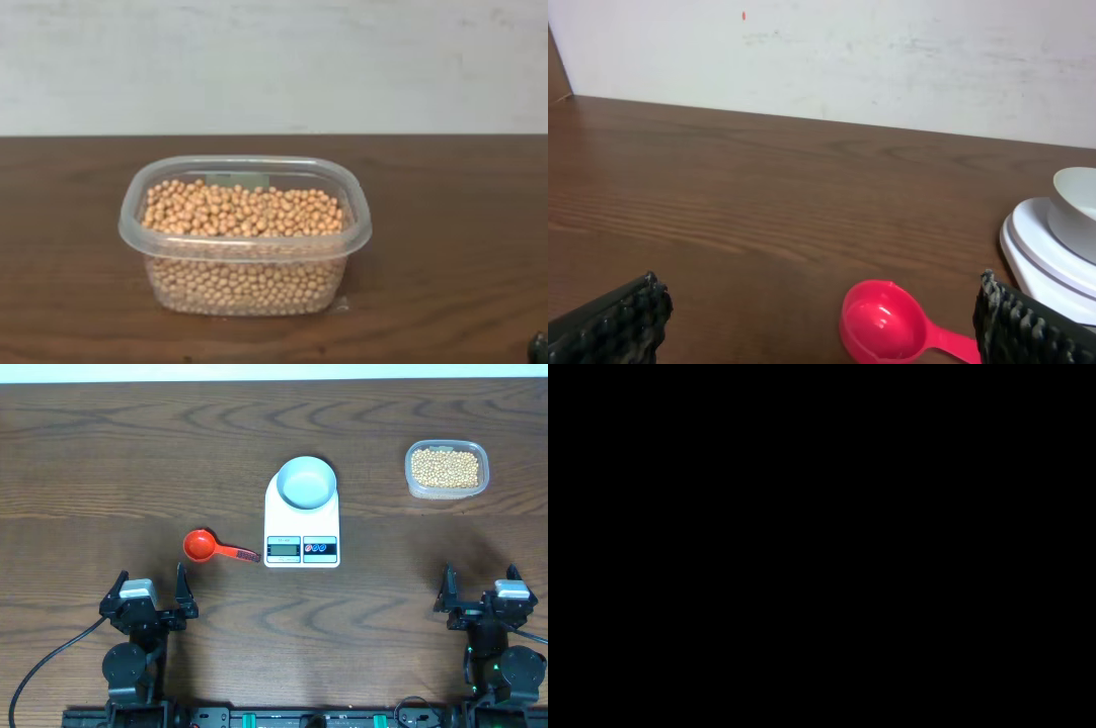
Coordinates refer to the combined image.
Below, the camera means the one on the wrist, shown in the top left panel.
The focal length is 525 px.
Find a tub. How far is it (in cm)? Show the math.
Location: (131, 228)
Edge pixels: (121, 235), (371, 235)
Span in pixels = 371 - 121 = 250 px
True span ≈ 15.1 cm
Depth = focal length × true span / span in pixels = 525 × 15.1 / 250 = 31.7 cm
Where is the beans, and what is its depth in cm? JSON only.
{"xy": [244, 211], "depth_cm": 37.5}
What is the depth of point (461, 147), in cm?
59.5
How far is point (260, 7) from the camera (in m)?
0.536
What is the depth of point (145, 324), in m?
0.342
